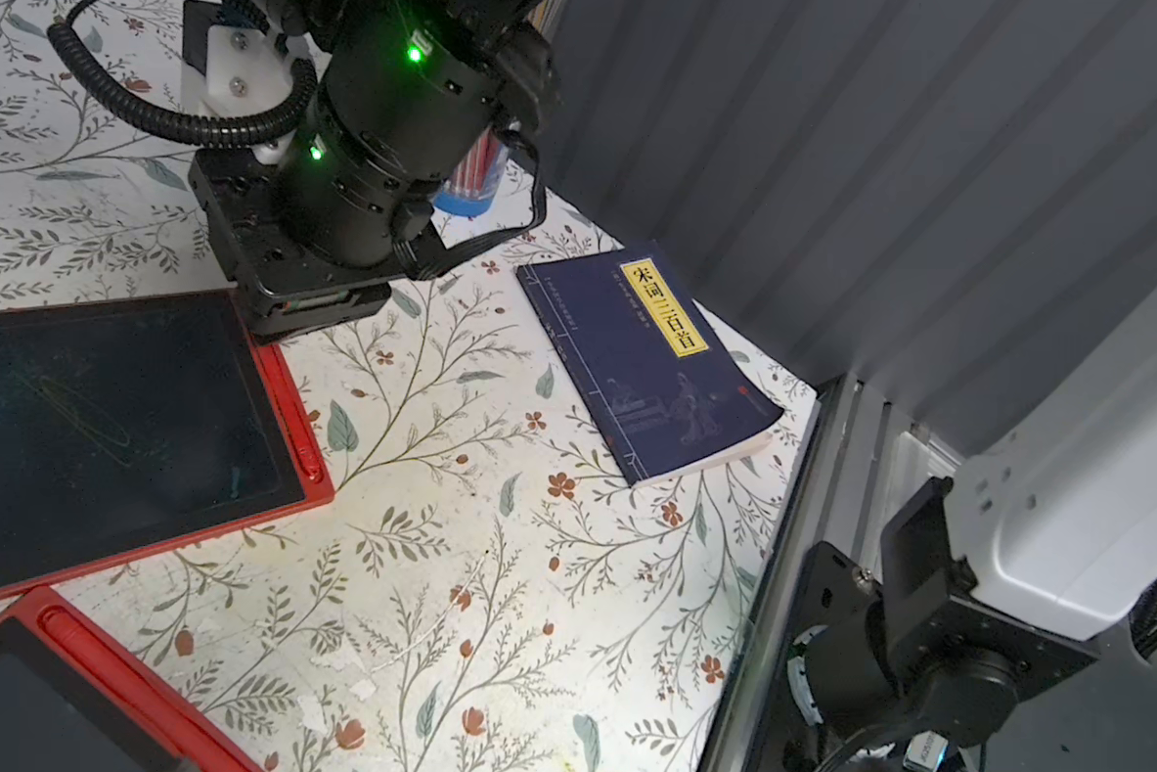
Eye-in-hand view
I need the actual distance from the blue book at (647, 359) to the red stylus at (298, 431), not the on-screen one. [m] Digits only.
0.25
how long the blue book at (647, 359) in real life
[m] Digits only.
0.19
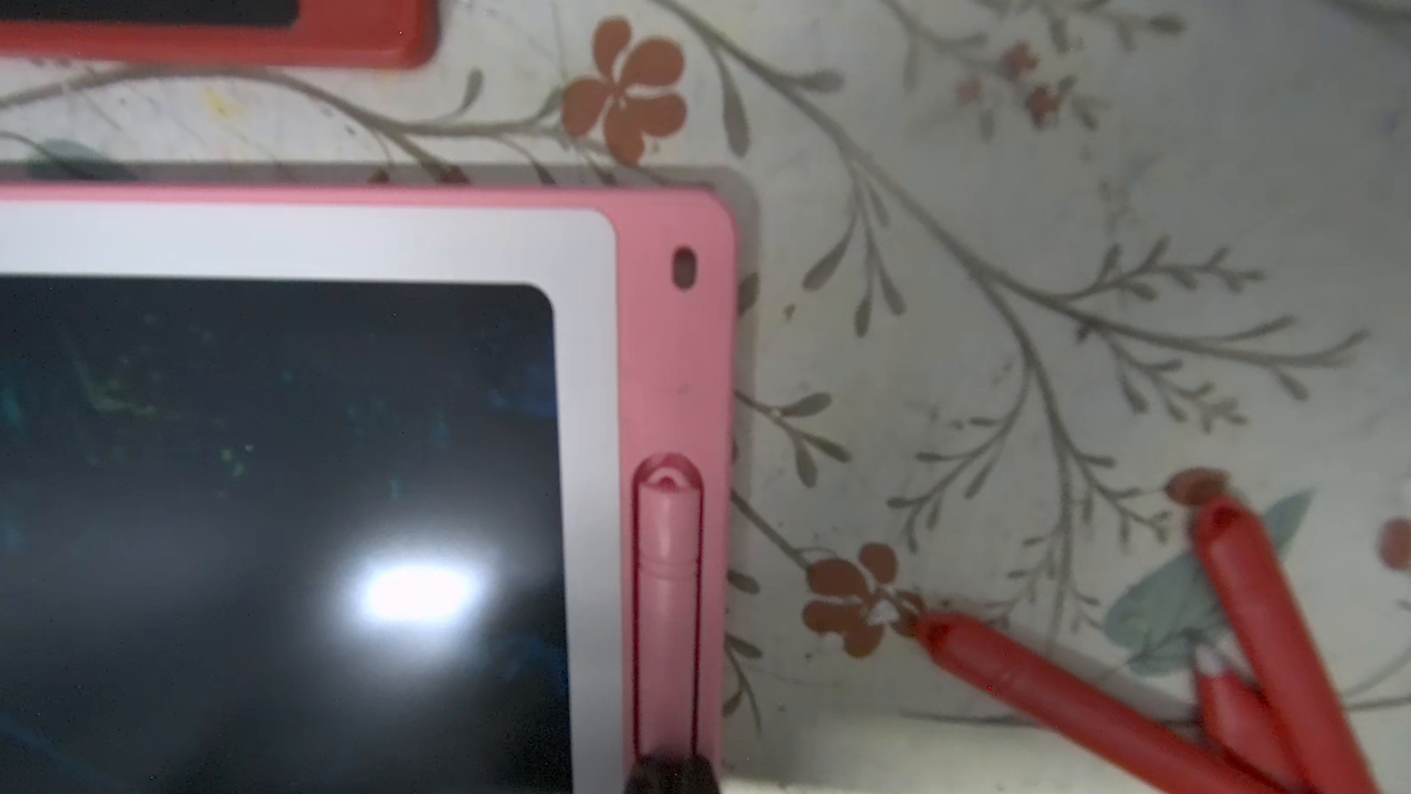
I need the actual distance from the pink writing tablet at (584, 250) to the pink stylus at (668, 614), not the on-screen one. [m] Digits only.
0.05
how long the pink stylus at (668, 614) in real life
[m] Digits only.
0.05
